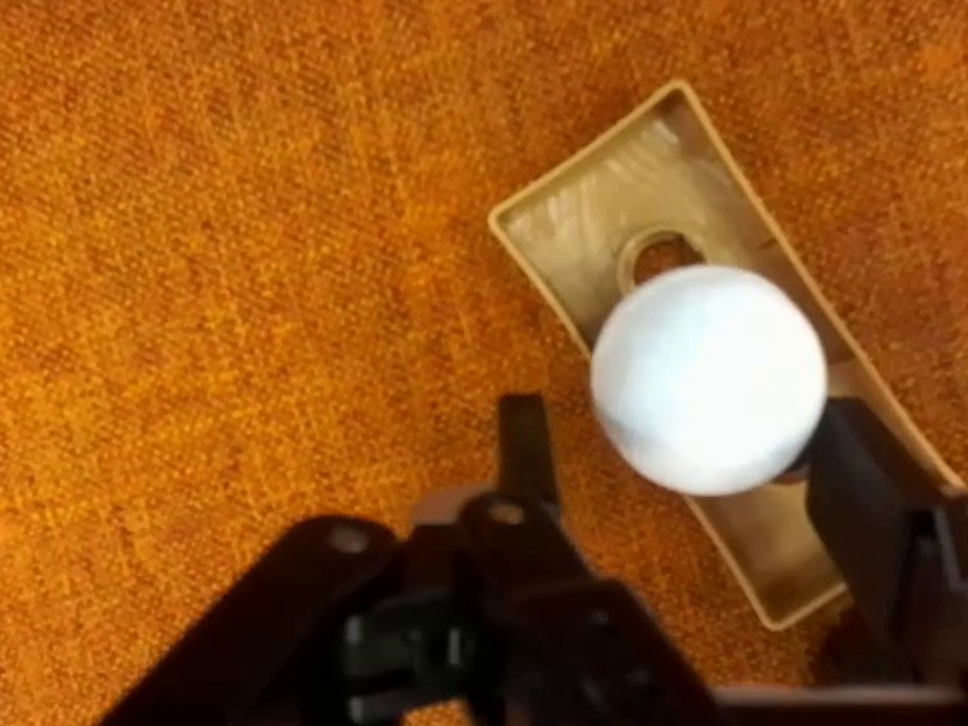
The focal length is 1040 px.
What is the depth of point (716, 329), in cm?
15.8
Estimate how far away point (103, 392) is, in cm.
20.4
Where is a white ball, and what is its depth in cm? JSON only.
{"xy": [711, 369], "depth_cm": 15.7}
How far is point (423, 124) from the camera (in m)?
0.193
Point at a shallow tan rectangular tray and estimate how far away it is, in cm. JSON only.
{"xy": [648, 187], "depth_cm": 18.8}
